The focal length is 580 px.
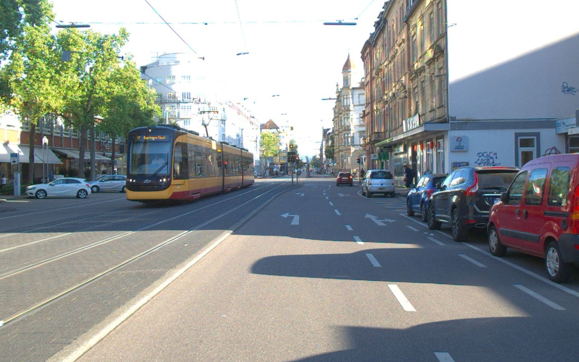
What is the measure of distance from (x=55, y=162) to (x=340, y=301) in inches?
2161

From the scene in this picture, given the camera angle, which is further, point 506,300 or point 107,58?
point 107,58

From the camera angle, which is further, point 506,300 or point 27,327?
point 506,300

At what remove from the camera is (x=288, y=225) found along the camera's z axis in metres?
17.5

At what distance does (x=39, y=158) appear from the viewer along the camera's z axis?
54608mm

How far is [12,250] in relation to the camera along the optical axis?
519 inches

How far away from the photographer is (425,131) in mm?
33230

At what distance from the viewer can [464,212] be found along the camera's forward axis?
12577 millimetres

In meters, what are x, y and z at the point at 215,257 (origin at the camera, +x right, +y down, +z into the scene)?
(-1.44, 1.41, 11.41)

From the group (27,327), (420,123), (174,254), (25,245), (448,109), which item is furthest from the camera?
(420,123)

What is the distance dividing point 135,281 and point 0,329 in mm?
2576

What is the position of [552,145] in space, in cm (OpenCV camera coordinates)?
(1496, -191, 3218)

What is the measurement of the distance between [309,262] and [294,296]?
9.70 ft

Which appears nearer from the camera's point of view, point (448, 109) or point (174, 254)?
point (174, 254)

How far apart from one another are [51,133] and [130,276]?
53832mm

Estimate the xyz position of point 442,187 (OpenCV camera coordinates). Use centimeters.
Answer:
(403, 15, 1505)

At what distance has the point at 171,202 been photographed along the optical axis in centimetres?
2545

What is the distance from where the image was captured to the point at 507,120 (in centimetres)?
3222

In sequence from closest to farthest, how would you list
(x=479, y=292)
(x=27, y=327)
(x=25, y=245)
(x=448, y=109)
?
(x=27, y=327) < (x=479, y=292) < (x=25, y=245) < (x=448, y=109)

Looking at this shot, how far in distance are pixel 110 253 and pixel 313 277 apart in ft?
16.3

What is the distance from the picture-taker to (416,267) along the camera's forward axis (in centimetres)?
996

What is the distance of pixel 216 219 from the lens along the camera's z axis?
20.4 m

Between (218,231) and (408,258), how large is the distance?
20.7 ft
